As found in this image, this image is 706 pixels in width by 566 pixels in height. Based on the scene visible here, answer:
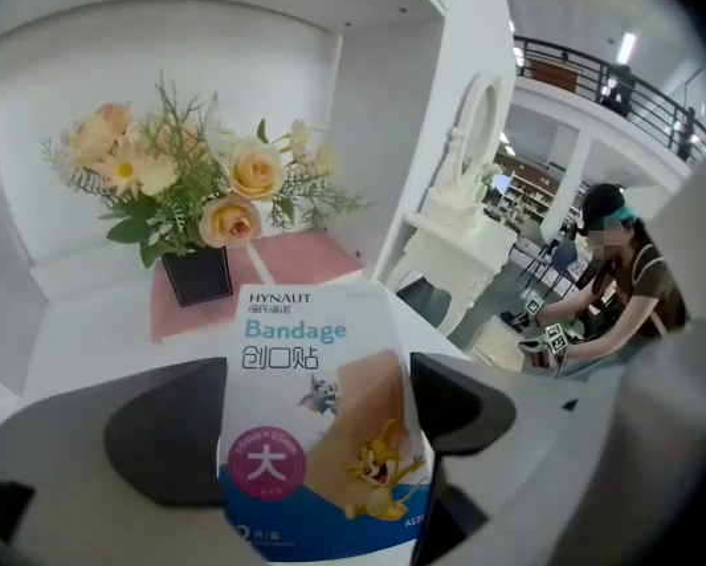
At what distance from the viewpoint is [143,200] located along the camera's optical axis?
0.328 ft

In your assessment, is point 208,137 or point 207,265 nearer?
point 208,137

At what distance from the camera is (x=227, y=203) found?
0.104 m

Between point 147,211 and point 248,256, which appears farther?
point 248,256

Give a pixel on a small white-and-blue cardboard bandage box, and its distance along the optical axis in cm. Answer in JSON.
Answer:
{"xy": [321, 448], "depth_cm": 7.3}

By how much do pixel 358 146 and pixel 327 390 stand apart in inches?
16.71

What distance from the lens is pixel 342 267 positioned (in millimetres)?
438

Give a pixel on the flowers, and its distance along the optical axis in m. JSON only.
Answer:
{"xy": [198, 190], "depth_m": 0.089}

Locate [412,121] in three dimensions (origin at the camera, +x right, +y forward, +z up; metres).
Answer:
(0.106, 0.265, 0.259)

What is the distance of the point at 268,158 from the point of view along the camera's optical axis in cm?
10.8

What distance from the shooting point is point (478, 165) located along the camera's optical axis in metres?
1.118

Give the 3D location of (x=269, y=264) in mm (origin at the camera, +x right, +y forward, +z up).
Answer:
(-170, 382, 37)

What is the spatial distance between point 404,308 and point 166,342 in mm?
425

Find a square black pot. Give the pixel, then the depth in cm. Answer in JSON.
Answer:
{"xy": [198, 276], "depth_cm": 23.0}

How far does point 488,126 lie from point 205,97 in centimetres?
152.9

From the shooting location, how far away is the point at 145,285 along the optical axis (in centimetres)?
25.5

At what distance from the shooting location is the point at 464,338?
1.529 metres

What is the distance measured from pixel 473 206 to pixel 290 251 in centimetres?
125.0

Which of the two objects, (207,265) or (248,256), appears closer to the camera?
(207,265)

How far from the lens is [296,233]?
49.1cm

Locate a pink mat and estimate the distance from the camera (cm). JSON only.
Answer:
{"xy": [297, 260], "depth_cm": 41.3}
